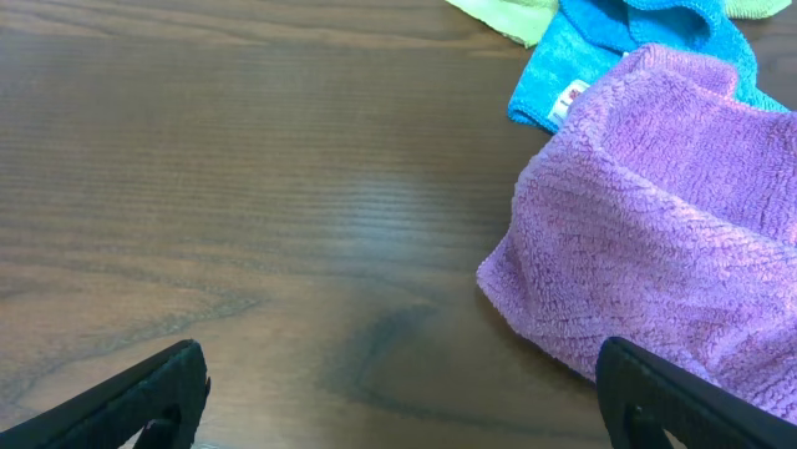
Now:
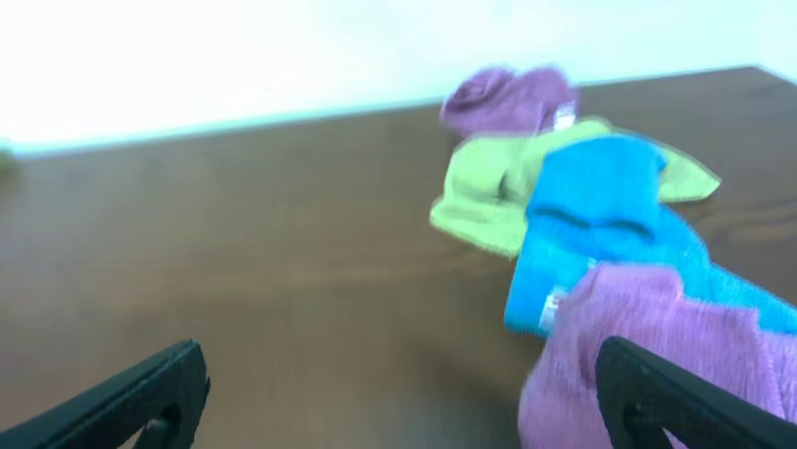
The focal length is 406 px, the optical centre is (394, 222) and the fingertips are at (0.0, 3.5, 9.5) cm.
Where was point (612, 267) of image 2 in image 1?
[664, 47]
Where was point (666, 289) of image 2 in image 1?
[718, 85]
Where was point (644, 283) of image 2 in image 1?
[696, 73]
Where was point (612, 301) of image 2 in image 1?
[657, 80]
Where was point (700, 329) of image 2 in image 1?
[738, 135]
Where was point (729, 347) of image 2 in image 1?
[765, 155]
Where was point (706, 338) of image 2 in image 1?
[741, 145]
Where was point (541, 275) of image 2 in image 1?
[560, 67]
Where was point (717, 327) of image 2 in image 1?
[758, 135]
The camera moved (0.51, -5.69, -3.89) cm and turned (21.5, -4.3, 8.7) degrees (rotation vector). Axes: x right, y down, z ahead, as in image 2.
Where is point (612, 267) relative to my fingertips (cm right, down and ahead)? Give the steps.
Match in image 1: (664, 47)
Lens distortion: small
Without the rotation = (664, 47) rotated by (-21.5, 4.3, -8.7) degrees = (662, 167)
Shift in y = 167 - 267 = -100 px
Pixels from centre = 167 - 222 = -55 px
Depth = (focal length * move down - pixels from centre * move ahead) / shift = (406 * (-5.69) - (-55) * (-3.89)) / (-100) = (-2310.14 - 213.95) / (-100) = -2524.09 / (-100) = 25.2 cm
Right of the camera = (x - centre x) * depth / focal length = (612 - 394) * 25.2 / 406 = 13.5 cm
Down from the camera = (y - centre y) * depth / focal length = (267 - 222) * 25.2 / 406 = 2.8 cm
From the fingertips = (right, down, depth) - fingertips = (13.5, 2.8, 25.2) - (0.0, 3.5, 9.5) = (13.5, -0.7, 15.7) cm
Between the fingers? no
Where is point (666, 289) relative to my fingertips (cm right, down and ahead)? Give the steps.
Match in image 1: (718, 85)
Lens distortion: small
Without the rotation = (718, 85) rotated by (-21.5, 4.3, -8.7) degrees = (730, 190)
Shift in y = 190 - 289 = -99 px
Pixels from centre = 190 - 222 = -32 px
Depth = (focal length * move down - pixels from centre * move ahead) / shift = (406 * (-5.69) - (-32) * (-3.89)) / (-99) = (-2310.14 - 124.48) / (-99) = -2434.62 / (-99) = 24.6 cm
Right of the camera ≈ 16.7 cm
Down from the camera ≈ 4.1 cm
From the fingertips = (right, down, depth) - fingertips = (16.7, 4.1, 24.6) - (0.0, 3.5, 9.5) = (16.7, 0.6, 15.1) cm
Between the fingers? no
